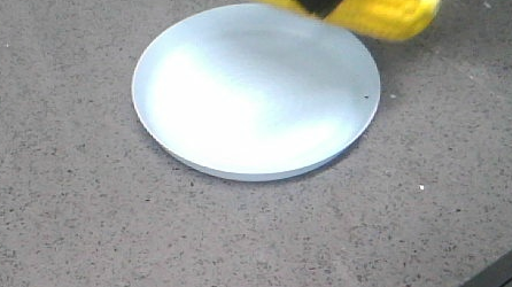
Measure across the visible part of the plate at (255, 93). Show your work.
Actual span ≈ 17.8 cm
Opposite edges: (138, 61), (367, 126)
Span in the image = √((367 - 138)² + (126 - 61)²) = 238 px
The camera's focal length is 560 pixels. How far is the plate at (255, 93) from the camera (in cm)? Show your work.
Depth = focal length × actual span / span in the image = 560 × 17.8 / 238 = 41.9 cm
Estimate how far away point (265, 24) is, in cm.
46.7
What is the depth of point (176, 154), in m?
0.379
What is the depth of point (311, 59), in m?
0.446
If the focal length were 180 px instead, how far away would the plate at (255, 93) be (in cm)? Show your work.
Depth = focal length × actual span / span in the image = 180 × 17.8 / 238 = 13.5 cm
